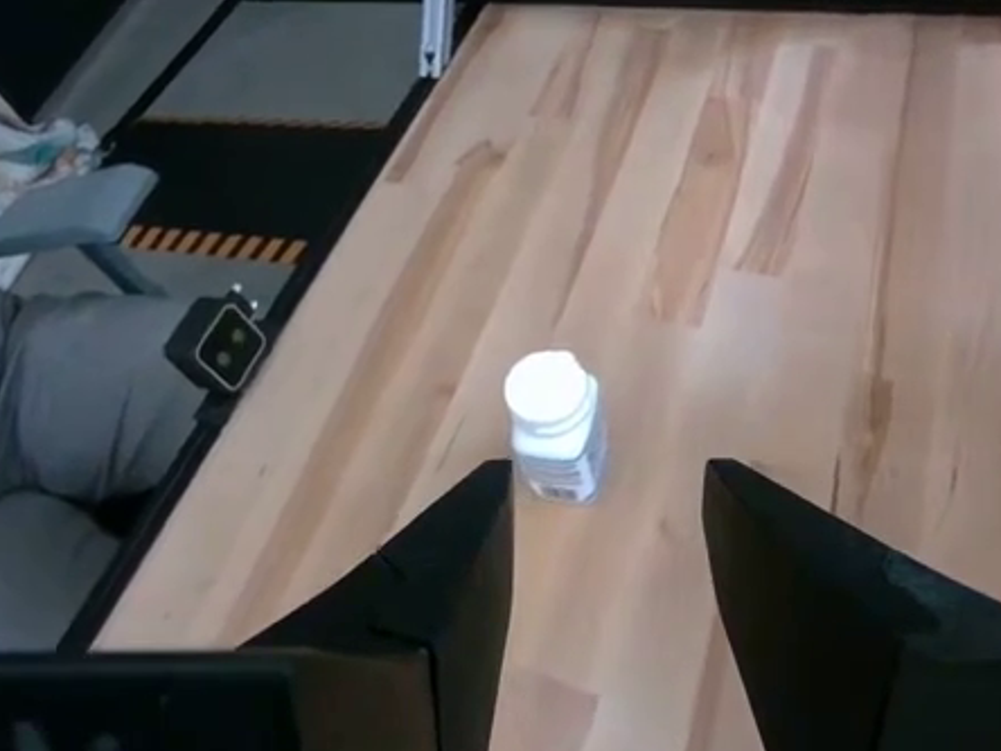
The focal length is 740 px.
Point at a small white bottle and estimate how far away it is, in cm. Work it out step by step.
Pixel: (555, 427)
Edges: (511, 432), (601, 423)
Span in the image = sqrt((601 - 511)^2 + (432 - 423)^2) = 90 px
Physical span ≈ 4.4 cm
Depth = focal length * physical span / span in the image = 740 * 4.4 / 90 = 36.2 cm
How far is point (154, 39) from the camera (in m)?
2.69
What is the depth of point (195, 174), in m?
2.18
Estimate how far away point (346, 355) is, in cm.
48.4
